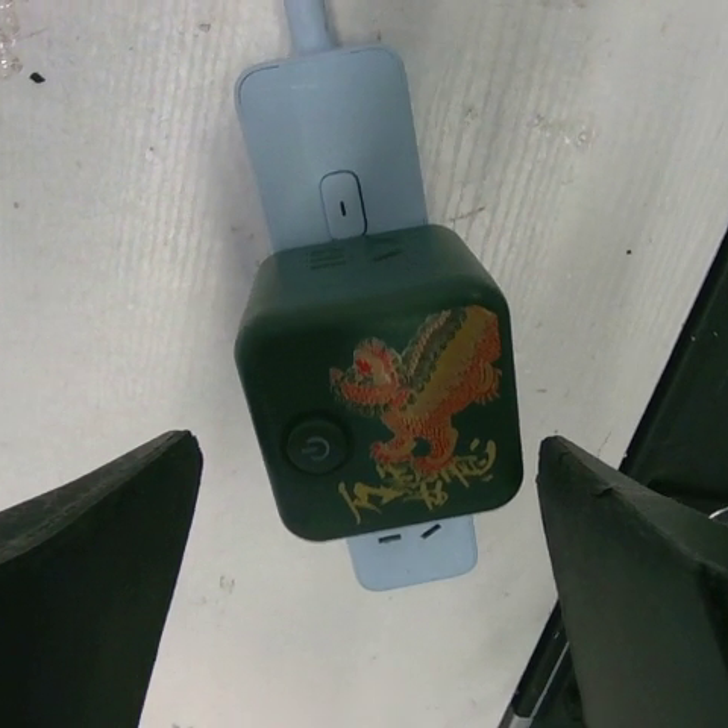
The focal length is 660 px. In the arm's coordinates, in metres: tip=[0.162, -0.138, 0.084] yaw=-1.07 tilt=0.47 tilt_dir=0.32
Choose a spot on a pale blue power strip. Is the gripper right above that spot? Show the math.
Pale blue power strip: at (323, 99)
Where the gripper would land: (366, 446)
Gap right in the image: about -0.008 m
Gap up in the image: about 0.071 m
Image right, in the arm's axes = (cos(yaw), sin(yaw)) = (cos(-1.07), sin(-1.07)) = (0.480, -0.877)
Image up, in the arm's axes = (-sin(yaw), cos(yaw)) = (0.877, 0.480)
Move = gap right * image right + gap up * image up = -0.008 * (0.480, -0.877) + 0.071 * (0.877, 0.480) = (0.058, 0.041) m
Goal = tip + move = (0.162, -0.138) + (0.058, 0.041) = (0.220, -0.097) m
Distance to move = sqrt(0.058^2 + 0.041^2) = 0.071 m
Lined up (within 0.02 m)? 0.071 >= 0.02, so no
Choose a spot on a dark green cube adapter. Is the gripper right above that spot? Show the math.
Dark green cube adapter: at (372, 337)
Where the gripper would land: (366, 446)
Gap right in the image: about 0.001 m
Gap up in the image: about 0.029 m
Image right, in the arm's axes = (cos(yaw), sin(yaw)) = (cos(-1.07), sin(-1.07)) = (0.480, -0.877)
Image up, in the arm's axes = (-sin(yaw), cos(yaw)) = (0.877, 0.480)
Move = gap right * image right + gap up * image up = 0.001 * (0.480, -0.877) + 0.029 * (0.877, 0.480) = (0.026, 0.013) m
Goal = tip + move = (0.162, -0.138) + (0.026, 0.013) = (0.188, -0.125) m
Distance to move = sqrt(0.026^2 + 0.013^2) = 0.029 m
Lined up (within 0.02 m)? 0.029 >= 0.02, so no
